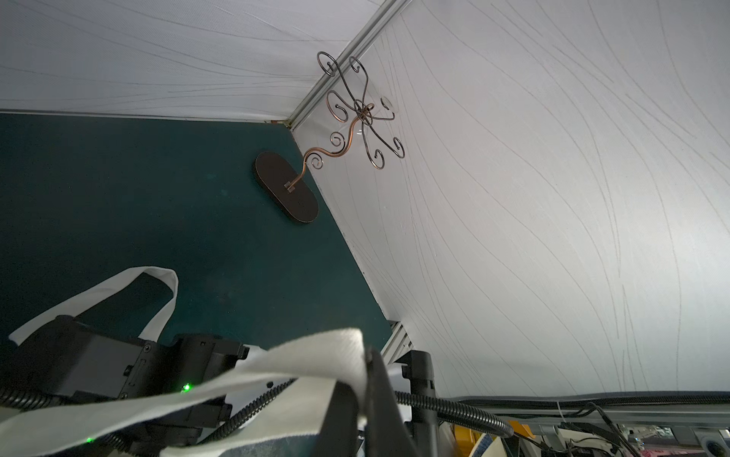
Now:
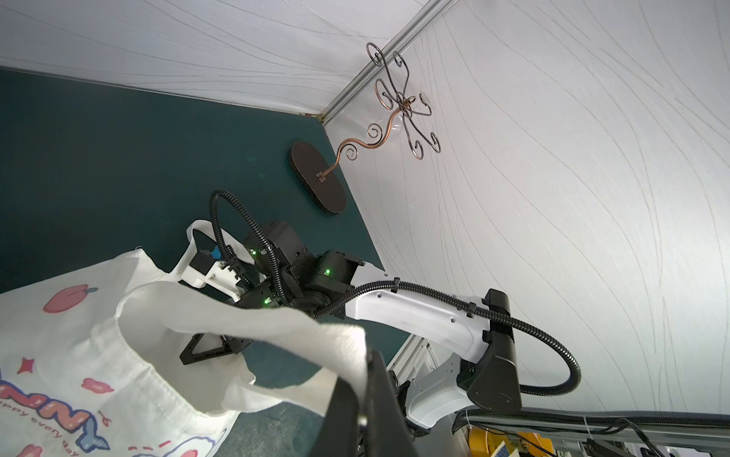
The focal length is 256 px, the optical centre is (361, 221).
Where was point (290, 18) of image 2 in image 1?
[237, 28]
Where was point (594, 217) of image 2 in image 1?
[556, 211]
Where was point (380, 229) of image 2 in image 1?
[356, 233]
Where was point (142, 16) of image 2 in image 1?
[68, 40]
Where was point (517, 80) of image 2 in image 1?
[476, 79]
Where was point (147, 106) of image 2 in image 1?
[89, 132]
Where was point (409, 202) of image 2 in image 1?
[382, 204]
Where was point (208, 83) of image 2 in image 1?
[158, 101]
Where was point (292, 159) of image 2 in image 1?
[257, 171]
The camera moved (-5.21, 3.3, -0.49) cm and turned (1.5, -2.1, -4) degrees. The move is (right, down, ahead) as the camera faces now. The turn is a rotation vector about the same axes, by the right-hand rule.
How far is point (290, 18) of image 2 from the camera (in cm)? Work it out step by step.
Same point in image 1: (237, 28)
Lens distortion: small, but non-square pixels can throw off triangulation
Estimated depth: about 50.6 cm
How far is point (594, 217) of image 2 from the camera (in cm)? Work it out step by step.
Same point in image 1: (556, 211)
Lens distortion: small
Without the rotation = (556, 211) rotated by (-1.5, 2.1, 4) degrees = (571, 232)
Disparity in x = 571 - 594 = -23 px
Pixels from centre = 571 - 361 = 210 px
Depth = (focal length * move right - pixels from centre * move ahead) / disparity = (256 * (-5.21) - 210 * (-0.49)) / (-23) = (-1333.76 - (-102.9)) / (-23) = -1230.86 / (-23) = 53.5 cm
